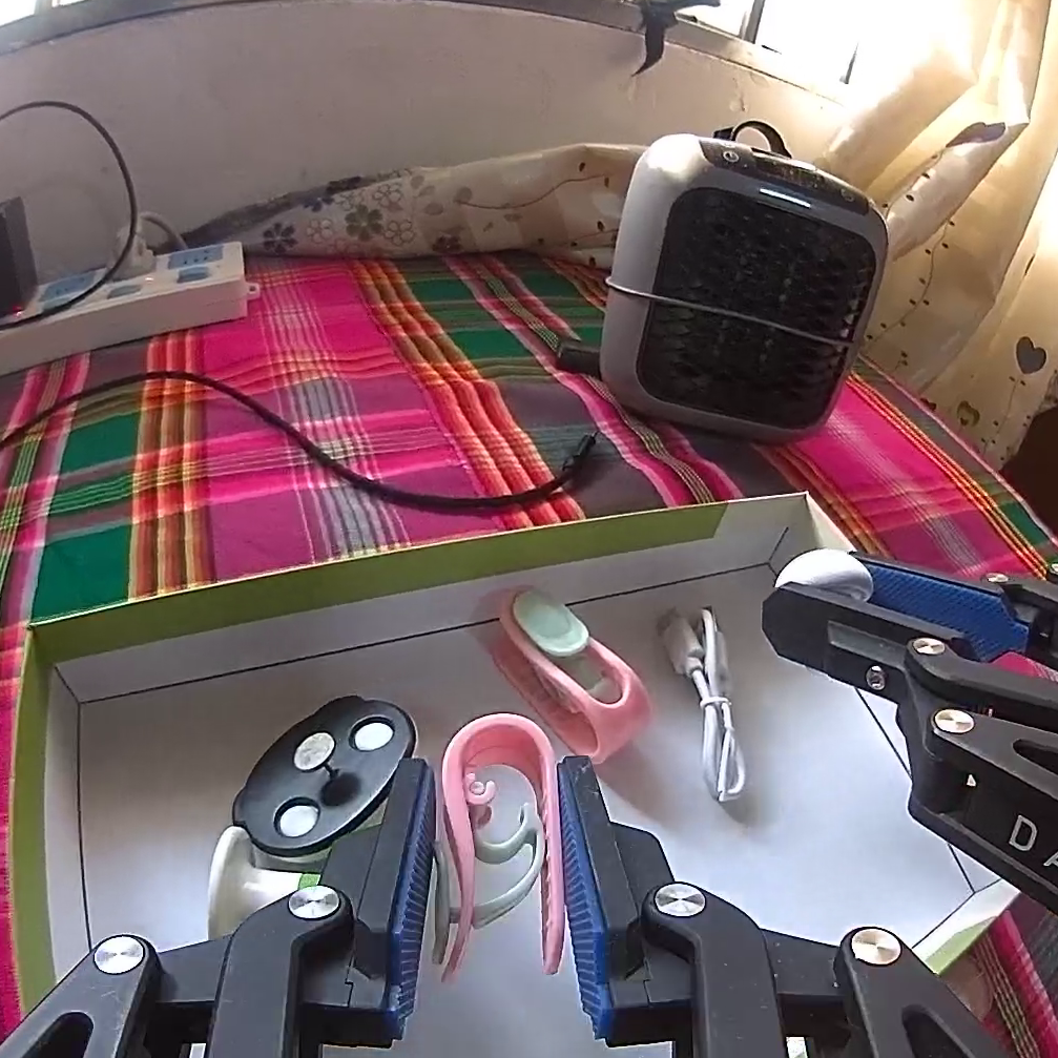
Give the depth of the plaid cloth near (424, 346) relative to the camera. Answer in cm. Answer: 31.2 cm from the camera.
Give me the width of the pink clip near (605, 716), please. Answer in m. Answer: 0.026 m wide.
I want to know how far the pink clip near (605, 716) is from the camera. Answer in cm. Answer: Depth: 15.5 cm.
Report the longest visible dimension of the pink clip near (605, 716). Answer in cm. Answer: Around 4.9 cm, longest side.
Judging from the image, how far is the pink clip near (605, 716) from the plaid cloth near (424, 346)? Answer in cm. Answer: It comes to 23.4 cm.
